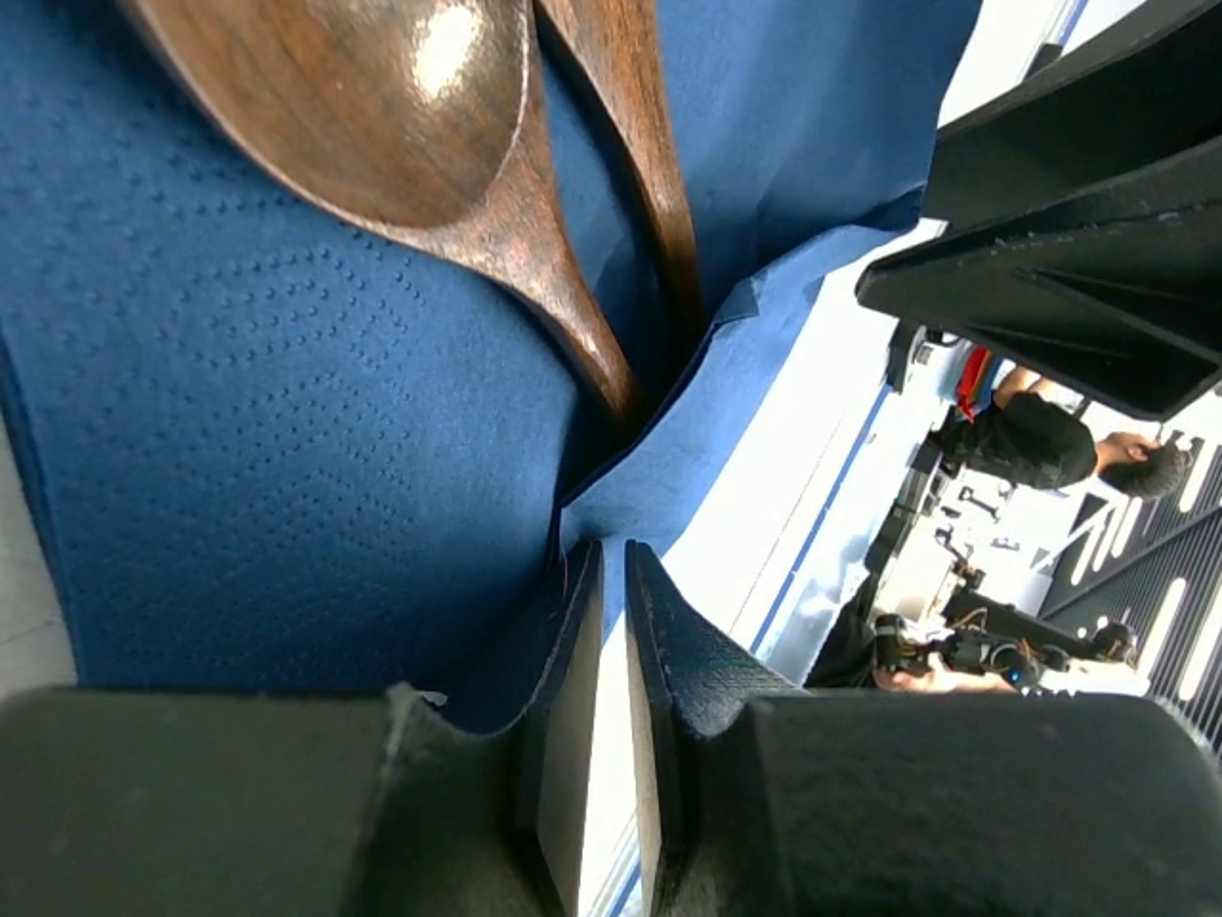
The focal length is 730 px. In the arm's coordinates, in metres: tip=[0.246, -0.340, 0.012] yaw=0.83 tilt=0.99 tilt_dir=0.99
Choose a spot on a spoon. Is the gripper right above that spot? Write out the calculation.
Spoon: at (392, 109)
Where the gripper would land: (590, 571)
Gap right in the image ≈ -0.032 m
Gap up in the image ≈ 0.096 m
Image right, in the arm's axes = (cos(yaw), sin(yaw)) = (cos(0.83), sin(0.83)) = (0.675, 0.738)
Image up, in the arm's axes = (-sin(yaw), cos(yaw)) = (-0.738, 0.675)
Move = gap right × image right + gap up × image up = -0.032 × (0.675, 0.738) + 0.096 × (-0.738, 0.675) = (-0.092, 0.041) m
Target = tip + move = (0.246, -0.340) + (-0.092, 0.041) = (0.154, -0.299) m
Distance to move = √((-0.092)² + 0.041²) = 0.101 m
Lined up (within 0.02 m)? 0.101 ≥ 0.02, so no
